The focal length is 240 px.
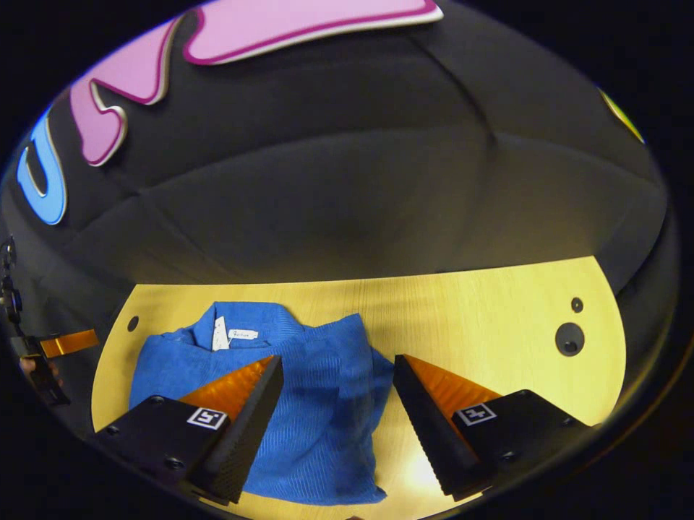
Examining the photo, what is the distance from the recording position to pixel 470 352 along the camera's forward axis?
0.693 ft

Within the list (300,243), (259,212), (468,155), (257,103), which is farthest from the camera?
(300,243)

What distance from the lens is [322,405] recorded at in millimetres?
189

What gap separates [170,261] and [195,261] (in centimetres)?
6.9

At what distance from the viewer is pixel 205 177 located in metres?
0.169

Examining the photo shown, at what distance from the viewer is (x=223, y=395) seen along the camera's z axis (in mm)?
82

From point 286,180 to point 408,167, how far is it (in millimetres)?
100

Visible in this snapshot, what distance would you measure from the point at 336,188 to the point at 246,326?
0.248 m

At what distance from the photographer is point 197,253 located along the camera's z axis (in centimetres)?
29.3

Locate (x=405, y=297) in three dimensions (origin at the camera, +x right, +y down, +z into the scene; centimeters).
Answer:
(7.6, 5.5, 28.8)

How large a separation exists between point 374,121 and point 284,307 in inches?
11.15

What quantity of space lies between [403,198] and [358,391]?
0.210m

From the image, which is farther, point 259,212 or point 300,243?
point 300,243

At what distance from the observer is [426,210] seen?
0.671ft

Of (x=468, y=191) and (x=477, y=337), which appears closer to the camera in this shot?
(x=468, y=191)

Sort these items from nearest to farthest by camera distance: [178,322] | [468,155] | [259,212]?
1. [468,155]
2. [259,212]
3. [178,322]

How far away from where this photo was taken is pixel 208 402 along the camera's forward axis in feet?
0.239

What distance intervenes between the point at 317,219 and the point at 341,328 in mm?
146

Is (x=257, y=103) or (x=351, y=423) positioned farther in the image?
(x=351, y=423)

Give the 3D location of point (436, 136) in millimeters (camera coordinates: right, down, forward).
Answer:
(66, -99, 134)

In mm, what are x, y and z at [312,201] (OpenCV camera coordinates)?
(-31, -61, 203)

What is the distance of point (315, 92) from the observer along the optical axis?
108mm

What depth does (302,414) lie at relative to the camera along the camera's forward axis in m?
0.181
